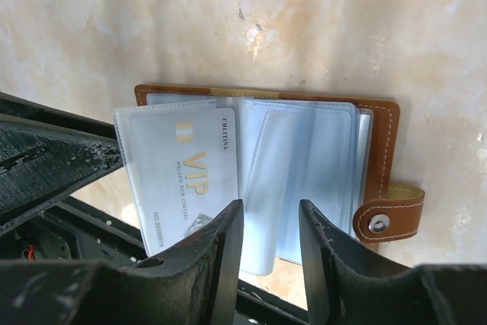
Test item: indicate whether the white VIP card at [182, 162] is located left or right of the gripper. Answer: left
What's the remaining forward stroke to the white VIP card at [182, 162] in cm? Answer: 2.3
